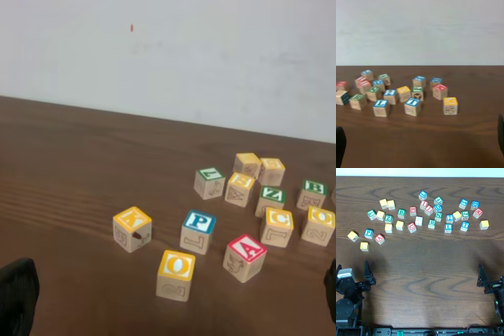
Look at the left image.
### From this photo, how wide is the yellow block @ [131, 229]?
4.6 centimeters.

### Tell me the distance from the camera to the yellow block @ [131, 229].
30.3 centimeters.

